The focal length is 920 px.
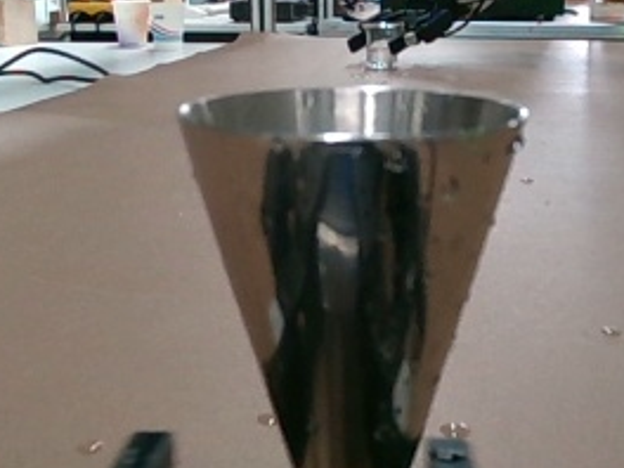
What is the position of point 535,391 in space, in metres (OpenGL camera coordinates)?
(0.073, -0.051, -0.301)

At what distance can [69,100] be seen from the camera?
0.967 m

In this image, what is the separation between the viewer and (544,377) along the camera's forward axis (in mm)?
313

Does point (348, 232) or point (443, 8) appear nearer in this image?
point (348, 232)

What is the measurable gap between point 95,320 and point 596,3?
2414 millimetres

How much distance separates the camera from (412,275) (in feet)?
0.354

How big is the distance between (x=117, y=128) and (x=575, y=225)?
1.460 feet

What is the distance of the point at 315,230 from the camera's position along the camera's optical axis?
4.12 inches

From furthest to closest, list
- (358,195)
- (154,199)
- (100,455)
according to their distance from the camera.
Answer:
(154,199) > (100,455) > (358,195)

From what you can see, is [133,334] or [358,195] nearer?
[358,195]

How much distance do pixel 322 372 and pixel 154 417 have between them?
188 millimetres

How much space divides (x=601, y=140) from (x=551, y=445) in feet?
1.673

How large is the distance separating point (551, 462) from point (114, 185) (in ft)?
1.284

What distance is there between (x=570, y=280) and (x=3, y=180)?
0.370 m

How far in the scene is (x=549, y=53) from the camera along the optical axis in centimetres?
149.1

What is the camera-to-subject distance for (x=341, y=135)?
0.102 m

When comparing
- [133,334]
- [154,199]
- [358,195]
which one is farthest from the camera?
[154,199]

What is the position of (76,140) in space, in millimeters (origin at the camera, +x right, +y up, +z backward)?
(-190, 76, -746)

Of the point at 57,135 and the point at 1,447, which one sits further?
the point at 57,135

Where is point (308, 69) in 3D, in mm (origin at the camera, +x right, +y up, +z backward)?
(-4, 227, -1250)

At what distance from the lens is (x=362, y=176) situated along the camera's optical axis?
0.334 feet

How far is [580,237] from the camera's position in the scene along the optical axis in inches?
18.41

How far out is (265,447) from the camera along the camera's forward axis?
0.271 m
